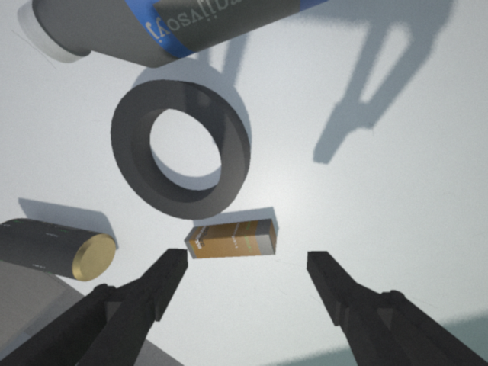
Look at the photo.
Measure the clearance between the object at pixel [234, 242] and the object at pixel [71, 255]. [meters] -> approximately 0.11 m
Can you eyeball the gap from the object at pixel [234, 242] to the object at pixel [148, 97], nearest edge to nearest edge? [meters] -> approximately 0.02 m
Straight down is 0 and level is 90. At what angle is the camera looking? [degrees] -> approximately 28°
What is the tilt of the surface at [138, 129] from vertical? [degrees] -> approximately 1°
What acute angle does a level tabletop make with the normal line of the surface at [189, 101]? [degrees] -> approximately 90°
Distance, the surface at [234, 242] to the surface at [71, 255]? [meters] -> approximately 0.18 m
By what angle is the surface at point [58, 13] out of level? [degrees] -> approximately 33°
